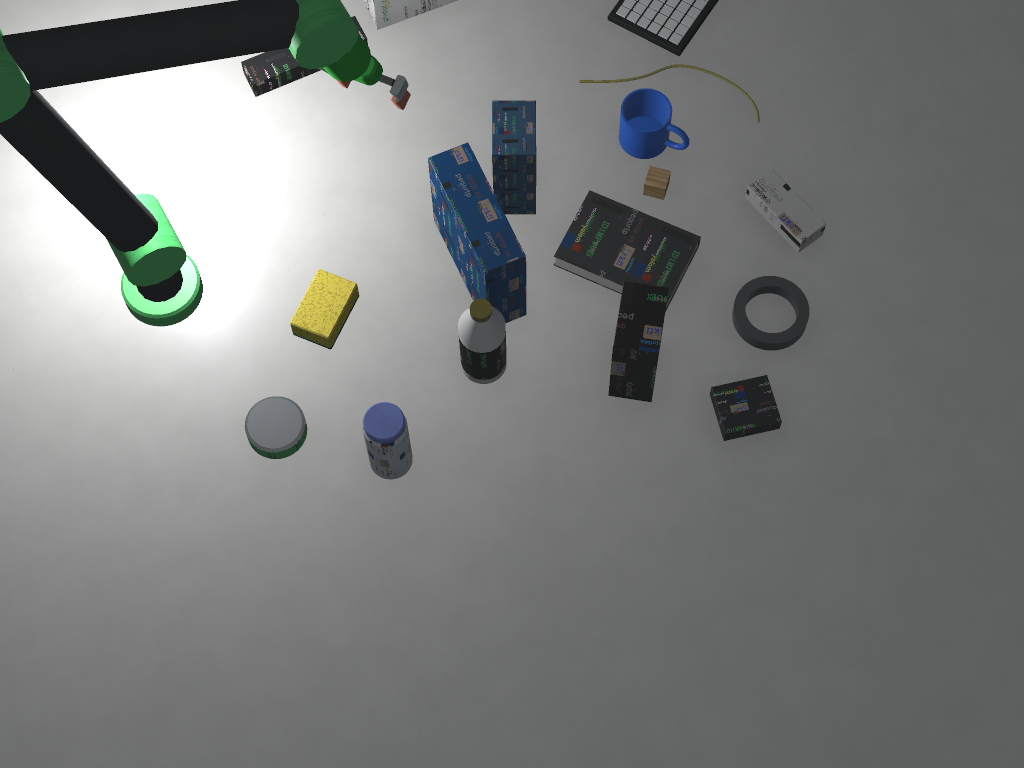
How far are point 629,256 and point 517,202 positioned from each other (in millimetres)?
185

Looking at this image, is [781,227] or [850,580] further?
[781,227]

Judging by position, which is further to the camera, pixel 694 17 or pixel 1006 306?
pixel 694 17

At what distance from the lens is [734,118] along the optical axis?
2.845 metres

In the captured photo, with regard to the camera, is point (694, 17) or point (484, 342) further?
point (694, 17)

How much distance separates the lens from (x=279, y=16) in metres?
2.274

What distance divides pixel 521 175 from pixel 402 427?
435 mm

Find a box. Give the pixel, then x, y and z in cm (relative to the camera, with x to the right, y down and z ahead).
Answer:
(745,408), at (32.8, 3.4, 262.0)

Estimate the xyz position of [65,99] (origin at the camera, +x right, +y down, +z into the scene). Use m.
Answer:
(-0.688, -0.438, 2.871)

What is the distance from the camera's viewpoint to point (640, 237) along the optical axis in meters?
2.731

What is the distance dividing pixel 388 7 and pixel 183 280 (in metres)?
0.545

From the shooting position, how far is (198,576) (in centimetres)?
255.7

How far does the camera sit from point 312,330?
8.740ft

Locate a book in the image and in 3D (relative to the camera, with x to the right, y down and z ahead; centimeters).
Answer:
(625, 247), at (16.6, -20.0, 272.4)

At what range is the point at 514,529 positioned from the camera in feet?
8.465

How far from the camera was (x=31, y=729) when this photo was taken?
2.473 m

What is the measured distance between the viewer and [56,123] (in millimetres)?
2237

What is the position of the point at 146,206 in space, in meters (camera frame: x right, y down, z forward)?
(-0.504, -0.245, 2.567)

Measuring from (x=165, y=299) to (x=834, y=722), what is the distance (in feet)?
3.640
